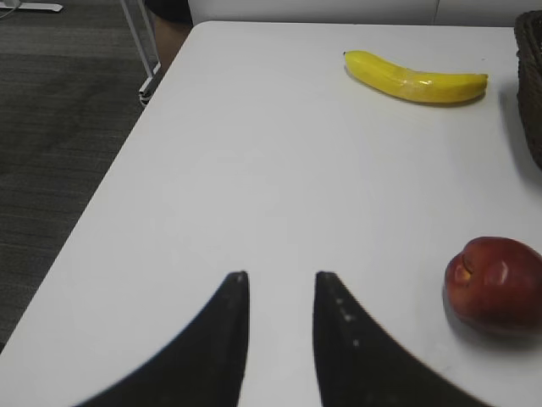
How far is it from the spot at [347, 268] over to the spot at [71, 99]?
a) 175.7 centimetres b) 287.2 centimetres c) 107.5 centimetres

a

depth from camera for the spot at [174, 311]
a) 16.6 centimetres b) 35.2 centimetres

b

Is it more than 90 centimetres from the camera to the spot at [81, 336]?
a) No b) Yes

a

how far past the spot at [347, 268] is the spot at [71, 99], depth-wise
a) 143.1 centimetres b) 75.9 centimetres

a

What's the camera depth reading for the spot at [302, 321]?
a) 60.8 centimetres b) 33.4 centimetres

b

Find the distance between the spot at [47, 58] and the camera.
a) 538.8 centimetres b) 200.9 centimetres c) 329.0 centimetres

b

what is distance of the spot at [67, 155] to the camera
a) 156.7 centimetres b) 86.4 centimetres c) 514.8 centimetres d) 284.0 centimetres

a

